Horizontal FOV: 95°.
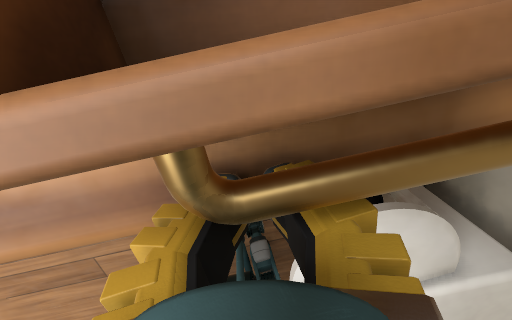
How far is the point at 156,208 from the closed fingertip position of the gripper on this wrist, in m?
0.059

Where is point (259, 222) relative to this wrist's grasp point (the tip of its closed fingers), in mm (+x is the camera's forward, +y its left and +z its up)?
(661, -11, -183)

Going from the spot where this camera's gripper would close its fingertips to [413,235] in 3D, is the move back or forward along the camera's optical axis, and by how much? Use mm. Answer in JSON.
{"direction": "forward", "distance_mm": 415}

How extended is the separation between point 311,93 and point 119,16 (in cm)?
8.4

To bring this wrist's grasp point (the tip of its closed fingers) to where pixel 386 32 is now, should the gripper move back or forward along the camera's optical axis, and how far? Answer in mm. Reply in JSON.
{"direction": "back", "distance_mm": 87}

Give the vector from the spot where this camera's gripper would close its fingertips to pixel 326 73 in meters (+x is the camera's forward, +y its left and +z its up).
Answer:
(-0.086, -0.009, 0.034)

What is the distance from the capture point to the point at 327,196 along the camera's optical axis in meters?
0.059

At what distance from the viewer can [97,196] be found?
5.01 inches

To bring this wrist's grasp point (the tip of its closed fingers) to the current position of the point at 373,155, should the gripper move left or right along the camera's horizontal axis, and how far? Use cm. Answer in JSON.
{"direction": "right", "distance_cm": 3.0}

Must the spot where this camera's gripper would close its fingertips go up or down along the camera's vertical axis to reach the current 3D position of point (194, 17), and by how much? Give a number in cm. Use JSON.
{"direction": "up", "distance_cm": 7.3}

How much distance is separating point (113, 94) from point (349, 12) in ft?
0.295

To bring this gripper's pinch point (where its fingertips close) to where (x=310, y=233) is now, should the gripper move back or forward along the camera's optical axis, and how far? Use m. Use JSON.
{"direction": "back", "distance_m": 0.040}

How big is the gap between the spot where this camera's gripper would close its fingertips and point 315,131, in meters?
0.049

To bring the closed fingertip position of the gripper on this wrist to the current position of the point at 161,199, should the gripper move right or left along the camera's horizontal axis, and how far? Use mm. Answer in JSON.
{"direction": "left", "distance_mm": 53}

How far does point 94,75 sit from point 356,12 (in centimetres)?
9.1

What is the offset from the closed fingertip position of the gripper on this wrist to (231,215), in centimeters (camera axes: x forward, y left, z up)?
(-5.7, 0.6, 0.9)

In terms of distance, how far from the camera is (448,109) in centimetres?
12.3

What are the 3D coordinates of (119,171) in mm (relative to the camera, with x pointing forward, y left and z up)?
(122, 70, -6)

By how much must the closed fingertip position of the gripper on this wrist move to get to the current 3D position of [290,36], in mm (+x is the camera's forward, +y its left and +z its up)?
(-87, -4, 38)

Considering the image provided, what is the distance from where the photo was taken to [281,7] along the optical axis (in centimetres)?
8.4
